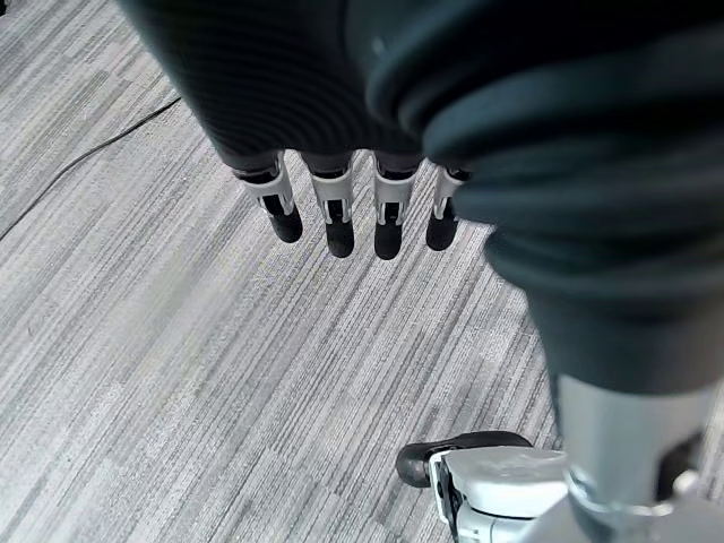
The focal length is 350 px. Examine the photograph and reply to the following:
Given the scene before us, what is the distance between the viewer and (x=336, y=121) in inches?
2.56

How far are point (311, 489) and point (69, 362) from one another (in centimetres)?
40.6

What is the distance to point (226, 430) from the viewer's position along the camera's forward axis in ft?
1.623

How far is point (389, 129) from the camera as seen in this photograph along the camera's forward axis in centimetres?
6.5

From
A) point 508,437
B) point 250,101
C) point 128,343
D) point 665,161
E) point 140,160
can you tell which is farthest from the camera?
point 140,160

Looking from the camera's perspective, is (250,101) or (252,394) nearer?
(250,101)

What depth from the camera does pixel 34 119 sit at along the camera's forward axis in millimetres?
631

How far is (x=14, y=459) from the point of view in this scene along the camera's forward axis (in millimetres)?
489

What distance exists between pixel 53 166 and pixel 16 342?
302 mm

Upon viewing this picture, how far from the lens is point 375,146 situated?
7.1 cm

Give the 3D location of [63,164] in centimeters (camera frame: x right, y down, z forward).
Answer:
(-52.7, -22.3, 60.7)

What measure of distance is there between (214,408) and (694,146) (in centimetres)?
56.1

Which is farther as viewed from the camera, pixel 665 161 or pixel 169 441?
pixel 169 441

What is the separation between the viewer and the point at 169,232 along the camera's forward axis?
1.875ft

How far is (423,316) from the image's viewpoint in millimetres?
521

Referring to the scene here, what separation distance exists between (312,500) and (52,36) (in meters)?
0.978

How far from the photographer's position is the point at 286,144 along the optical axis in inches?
2.90

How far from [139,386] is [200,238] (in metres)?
0.239

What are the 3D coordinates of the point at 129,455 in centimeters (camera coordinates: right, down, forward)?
(-33.2, 22.4, 48.9)

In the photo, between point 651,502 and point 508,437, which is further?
point 508,437

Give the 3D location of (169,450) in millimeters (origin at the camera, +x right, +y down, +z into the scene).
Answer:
(-277, 218, 490)

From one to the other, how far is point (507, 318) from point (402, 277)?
0.164 m

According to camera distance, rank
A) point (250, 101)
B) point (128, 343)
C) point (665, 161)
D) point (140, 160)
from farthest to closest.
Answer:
point (140, 160) > point (128, 343) > point (250, 101) > point (665, 161)
